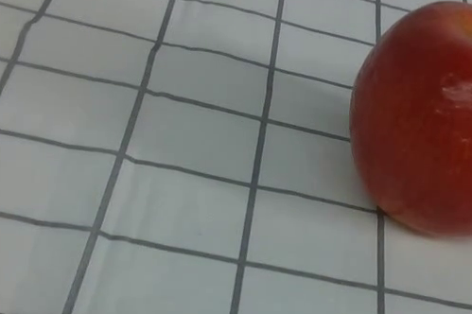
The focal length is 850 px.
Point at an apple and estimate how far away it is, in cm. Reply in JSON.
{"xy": [463, 113], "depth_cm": 26.4}
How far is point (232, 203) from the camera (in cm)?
29.4
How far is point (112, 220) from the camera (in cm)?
27.5
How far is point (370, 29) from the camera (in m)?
0.400
